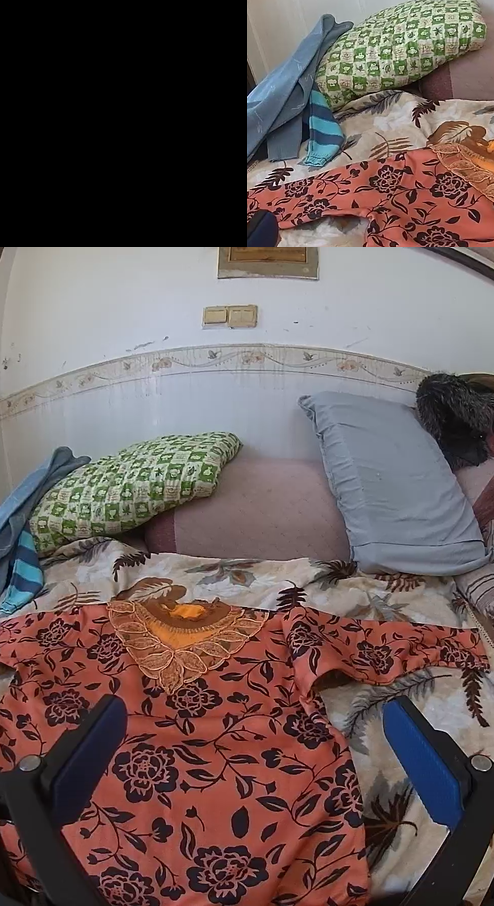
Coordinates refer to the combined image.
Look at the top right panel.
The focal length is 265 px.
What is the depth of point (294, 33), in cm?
111.2
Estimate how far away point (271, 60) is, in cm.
122.5
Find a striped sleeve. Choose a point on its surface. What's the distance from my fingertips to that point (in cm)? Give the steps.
Where the fingertips would meet: at (389, 203), depth ~ 13.1 cm
Striped sleeve: at (322, 135), depth ~ 66.6 cm
Forward = object depth - fingertip depth = 66.6 - 13.1 = 53.5 cm
Right of the fingertips ~ -17.3 cm
Down from the fingertips ~ -3.3 cm
Straight-line distance = sqrt(forward**2 + right**2 + down**2) = sqrt(53.5**2 + (-17.3)**2 + (-3.3)**2) = 56.3 cm
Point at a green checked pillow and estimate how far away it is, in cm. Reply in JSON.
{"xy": [403, 45], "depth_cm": 69.1}
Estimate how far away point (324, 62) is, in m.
0.728
